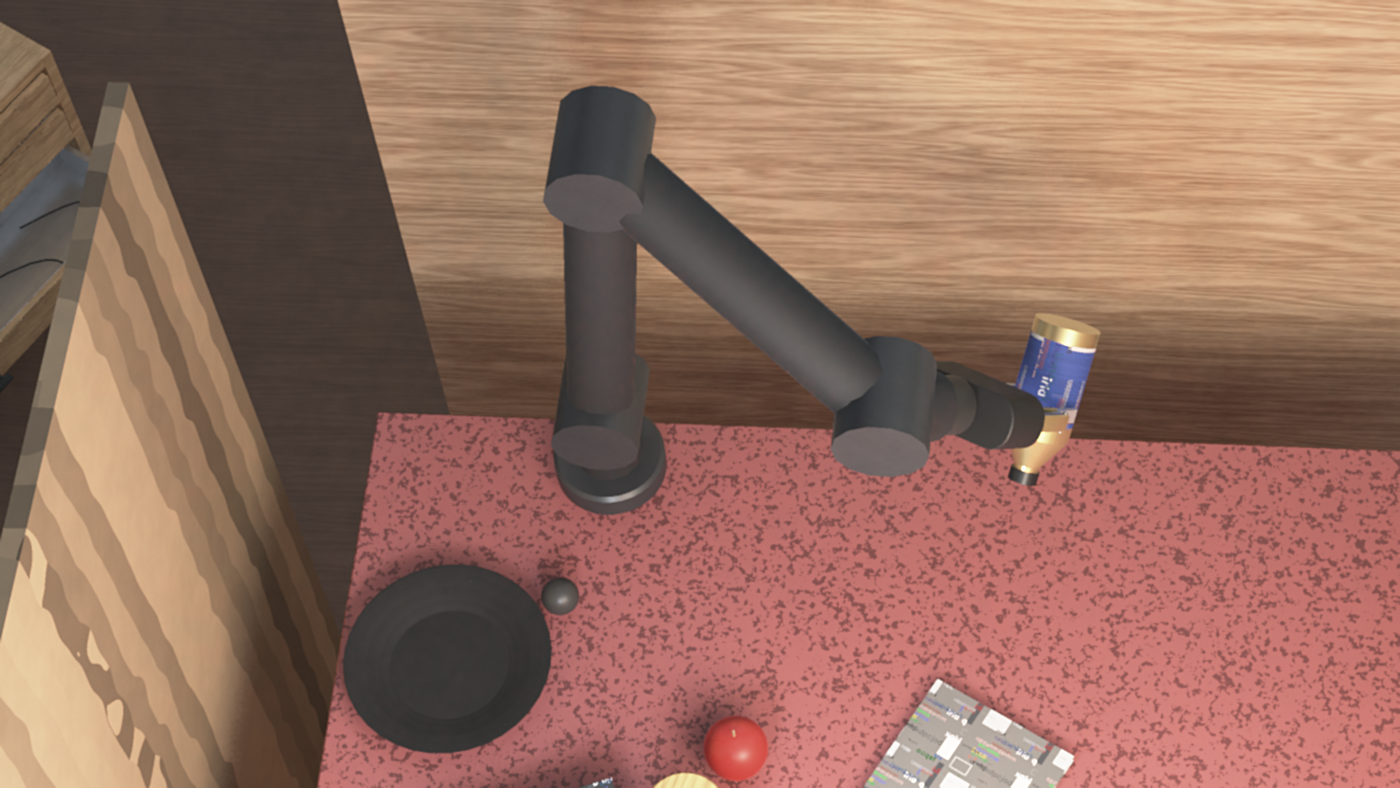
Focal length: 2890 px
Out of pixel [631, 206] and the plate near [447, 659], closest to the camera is pixel [631, 206].
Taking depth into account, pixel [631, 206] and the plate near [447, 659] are 63 cm apart.
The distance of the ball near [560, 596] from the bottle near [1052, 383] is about 55 cm.
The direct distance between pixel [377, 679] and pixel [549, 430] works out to 34 cm.
